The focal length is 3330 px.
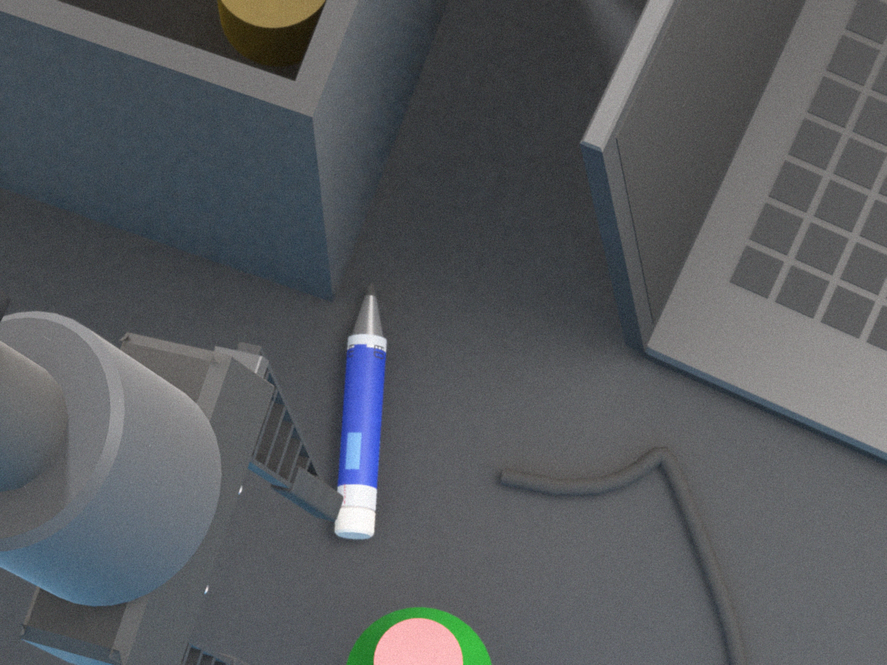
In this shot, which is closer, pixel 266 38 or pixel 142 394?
pixel 142 394

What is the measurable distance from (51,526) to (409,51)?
1.137ft

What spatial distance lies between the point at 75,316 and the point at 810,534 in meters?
0.294

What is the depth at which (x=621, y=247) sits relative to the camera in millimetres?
1163

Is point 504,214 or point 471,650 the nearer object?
point 471,650

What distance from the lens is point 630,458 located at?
127.4 centimetres

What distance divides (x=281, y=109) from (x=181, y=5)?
249 millimetres

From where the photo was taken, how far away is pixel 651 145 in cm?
114.2

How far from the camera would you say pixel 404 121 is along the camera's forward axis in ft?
4.296

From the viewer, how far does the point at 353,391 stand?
4.155 ft

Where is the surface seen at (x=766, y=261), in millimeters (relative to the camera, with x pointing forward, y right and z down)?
(1281, 124, -27)

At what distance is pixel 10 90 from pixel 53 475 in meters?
0.238

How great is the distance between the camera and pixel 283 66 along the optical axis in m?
1.312

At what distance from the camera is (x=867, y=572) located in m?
1.262

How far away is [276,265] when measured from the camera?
1.268 metres

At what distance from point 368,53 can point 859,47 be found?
242 millimetres

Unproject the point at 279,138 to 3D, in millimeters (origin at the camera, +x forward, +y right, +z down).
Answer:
(1112, -55, -65)

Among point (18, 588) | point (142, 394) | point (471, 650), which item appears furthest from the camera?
point (18, 588)

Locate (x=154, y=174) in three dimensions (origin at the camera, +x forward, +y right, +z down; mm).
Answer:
(1207, -105, -57)

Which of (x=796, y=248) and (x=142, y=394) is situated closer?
(x=142, y=394)

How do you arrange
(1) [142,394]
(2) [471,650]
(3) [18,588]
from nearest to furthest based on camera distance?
(1) [142,394] → (2) [471,650] → (3) [18,588]

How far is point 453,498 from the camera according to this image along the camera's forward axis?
127.0cm

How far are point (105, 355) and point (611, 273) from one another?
270mm
